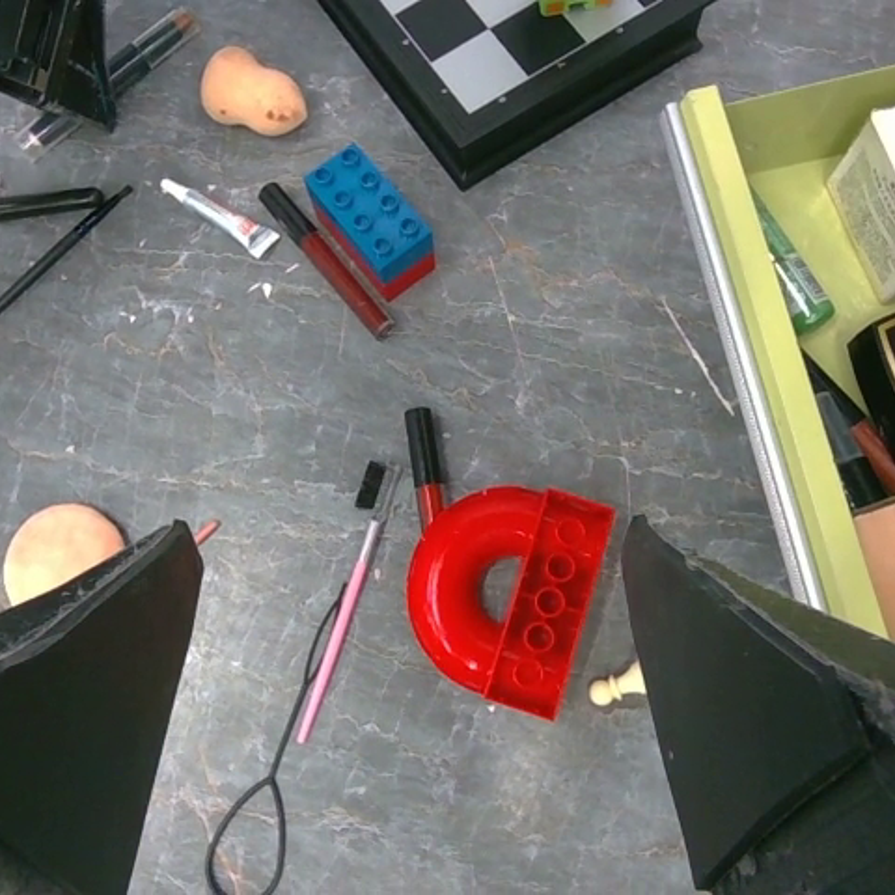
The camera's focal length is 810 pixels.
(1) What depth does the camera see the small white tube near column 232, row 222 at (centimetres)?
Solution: Approximately 42.1cm.
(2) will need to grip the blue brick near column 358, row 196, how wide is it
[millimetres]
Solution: Approximately 33mm.
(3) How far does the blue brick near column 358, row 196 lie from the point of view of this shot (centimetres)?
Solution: The camera is 38.7cm from the blue brick near column 358, row 196.
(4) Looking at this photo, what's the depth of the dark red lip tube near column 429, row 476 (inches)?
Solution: The dark red lip tube near column 429, row 476 sits about 14.9in away.
